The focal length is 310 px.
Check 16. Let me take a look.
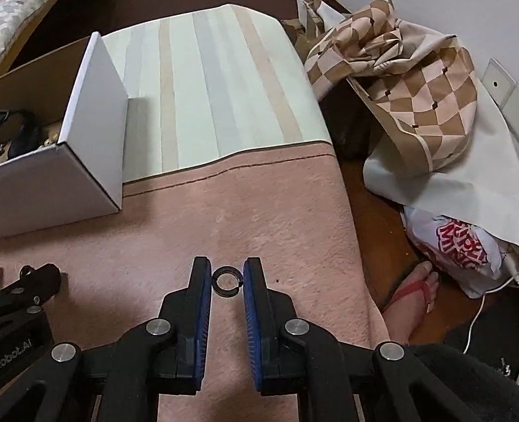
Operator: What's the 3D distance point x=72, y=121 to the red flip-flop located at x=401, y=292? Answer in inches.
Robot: Around 21.6 in
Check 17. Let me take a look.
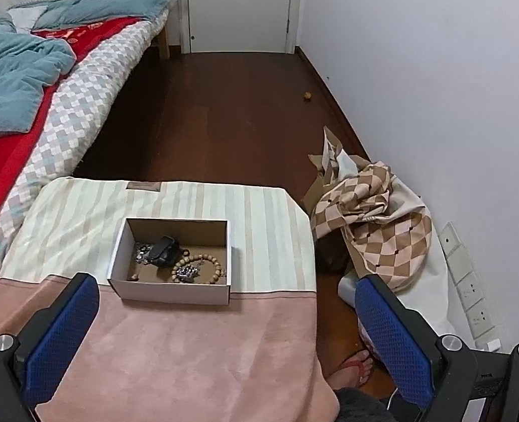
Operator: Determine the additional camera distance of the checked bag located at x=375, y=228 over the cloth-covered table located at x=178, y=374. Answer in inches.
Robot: Around 20.5 in
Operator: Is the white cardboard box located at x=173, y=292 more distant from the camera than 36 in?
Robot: No
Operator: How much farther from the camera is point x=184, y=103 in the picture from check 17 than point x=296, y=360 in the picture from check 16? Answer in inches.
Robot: 63.6 in
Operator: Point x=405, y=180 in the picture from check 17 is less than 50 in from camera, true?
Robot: Yes
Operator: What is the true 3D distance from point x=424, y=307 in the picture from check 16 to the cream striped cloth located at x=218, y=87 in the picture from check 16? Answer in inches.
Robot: Around 20.3 in
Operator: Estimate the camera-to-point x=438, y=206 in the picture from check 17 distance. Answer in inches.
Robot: Around 34.2 in
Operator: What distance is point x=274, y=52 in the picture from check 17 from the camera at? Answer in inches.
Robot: Around 90.9 in
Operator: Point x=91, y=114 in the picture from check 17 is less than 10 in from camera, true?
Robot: No
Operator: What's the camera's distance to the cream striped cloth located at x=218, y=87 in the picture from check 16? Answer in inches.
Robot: Around 9.1 in
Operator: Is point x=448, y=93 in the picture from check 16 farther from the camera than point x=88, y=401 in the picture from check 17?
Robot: Yes
